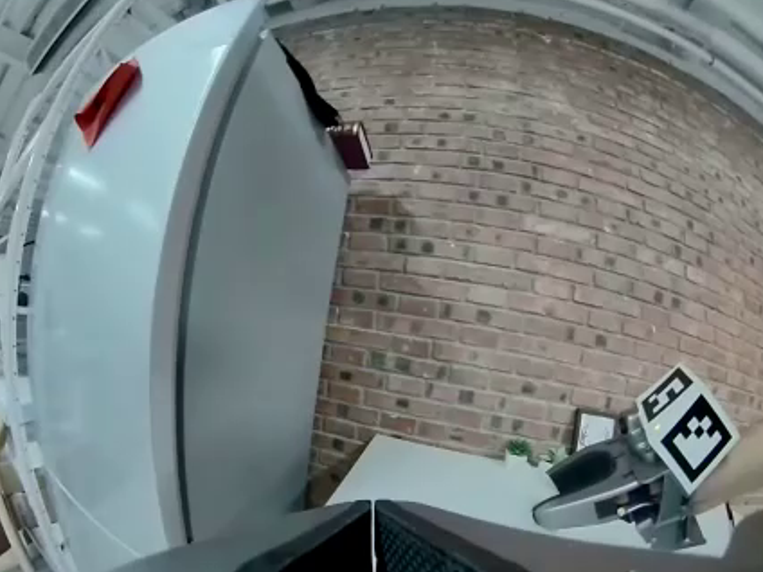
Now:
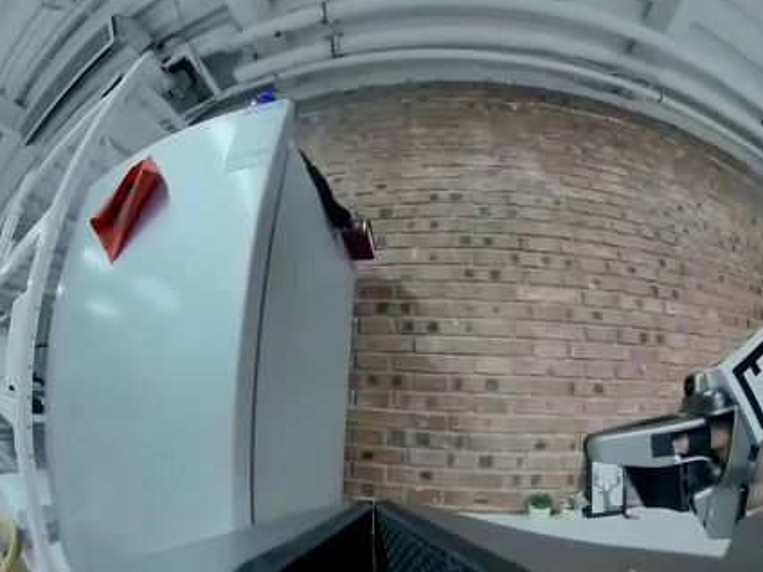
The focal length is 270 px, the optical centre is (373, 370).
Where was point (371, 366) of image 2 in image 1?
[358, 283]
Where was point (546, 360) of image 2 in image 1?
[546, 299]
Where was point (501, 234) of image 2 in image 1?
[514, 160]
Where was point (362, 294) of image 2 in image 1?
[357, 208]
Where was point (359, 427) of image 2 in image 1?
[339, 345]
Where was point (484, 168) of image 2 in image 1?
[505, 92]
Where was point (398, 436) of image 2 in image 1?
[378, 358]
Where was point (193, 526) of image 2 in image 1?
[119, 386]
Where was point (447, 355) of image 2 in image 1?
[438, 278]
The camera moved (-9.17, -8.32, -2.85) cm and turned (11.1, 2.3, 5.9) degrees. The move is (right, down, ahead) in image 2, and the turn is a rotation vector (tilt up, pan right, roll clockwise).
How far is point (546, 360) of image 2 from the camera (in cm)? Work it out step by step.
In image 1: (546, 299)
Lens distortion: too large to triangulate
Depth ≈ 76.4 cm
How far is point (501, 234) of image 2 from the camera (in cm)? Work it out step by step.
In image 1: (514, 160)
Lens distortion: too large to triangulate
Depth ≈ 81.2 cm
